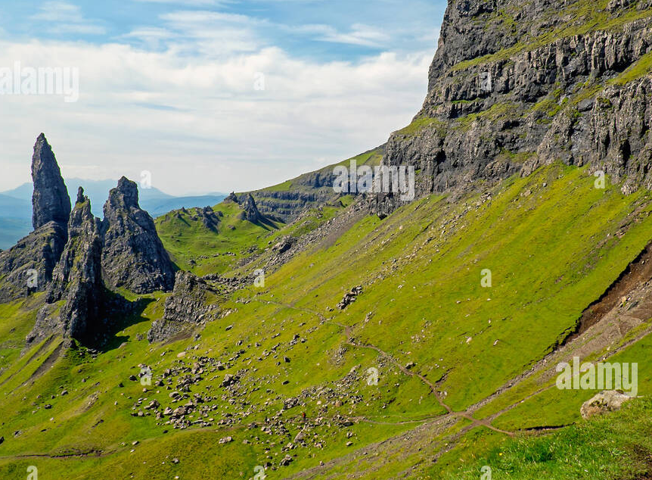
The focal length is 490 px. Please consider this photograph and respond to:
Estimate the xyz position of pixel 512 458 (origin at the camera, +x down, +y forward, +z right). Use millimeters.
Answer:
(13137, 29308, 11454)

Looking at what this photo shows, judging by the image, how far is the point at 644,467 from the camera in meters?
25.4

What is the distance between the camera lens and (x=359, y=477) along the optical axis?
75.8m

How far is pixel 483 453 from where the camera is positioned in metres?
38.7

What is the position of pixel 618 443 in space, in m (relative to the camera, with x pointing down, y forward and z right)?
(12.02, 28.10, 17.55)

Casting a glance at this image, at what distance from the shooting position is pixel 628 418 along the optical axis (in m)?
31.4

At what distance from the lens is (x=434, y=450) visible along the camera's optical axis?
71.6 m

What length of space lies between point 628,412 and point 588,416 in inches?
197

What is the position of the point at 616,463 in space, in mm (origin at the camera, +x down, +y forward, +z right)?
(12237, 26046, 16096)

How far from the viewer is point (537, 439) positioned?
30782 millimetres

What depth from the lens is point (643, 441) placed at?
91.6ft

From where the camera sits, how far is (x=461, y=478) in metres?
28.4

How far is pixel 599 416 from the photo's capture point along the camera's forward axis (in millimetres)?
33834
